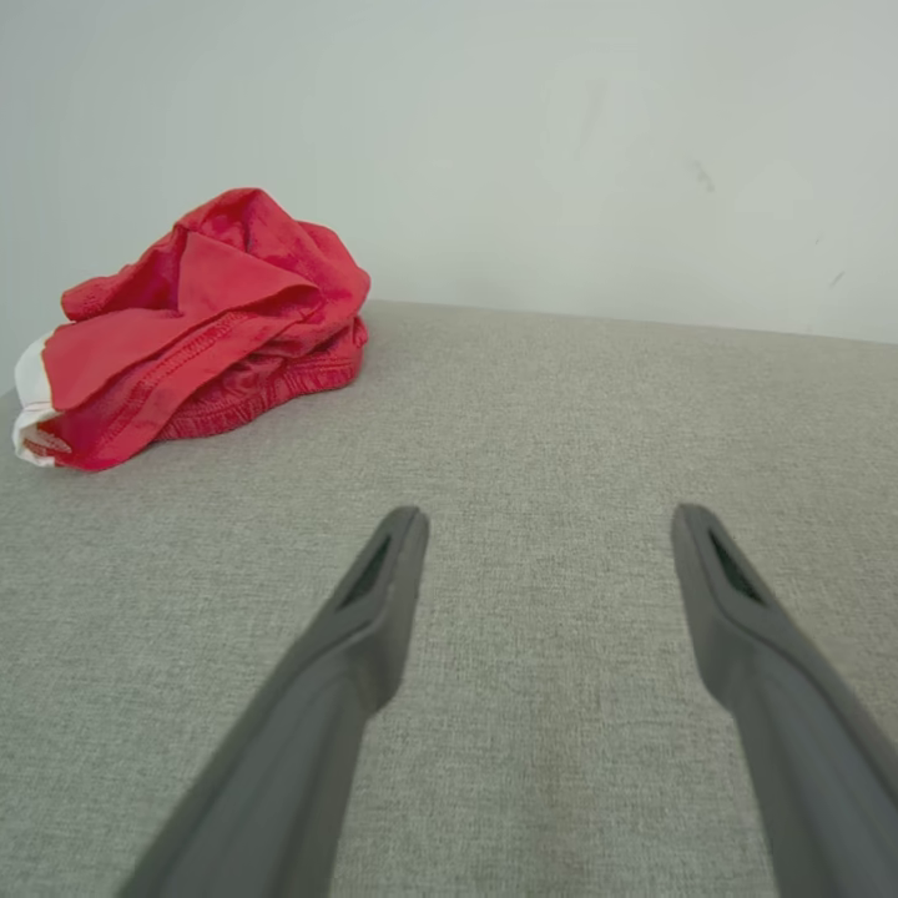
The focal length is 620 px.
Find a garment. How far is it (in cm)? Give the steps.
Position in the image: (215, 332)
Edge pixels: (19, 392), (354, 262)
Span in the image = √((354 - 19)² + (392 - 262)²) = 359 px
True span ≈ 16.1 cm
Distance = focal length × true span / span in the image = 620 × 16.1 / 359 = 27.8 cm
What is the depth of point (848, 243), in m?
0.600
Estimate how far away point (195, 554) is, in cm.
22.7
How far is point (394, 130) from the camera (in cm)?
55.7
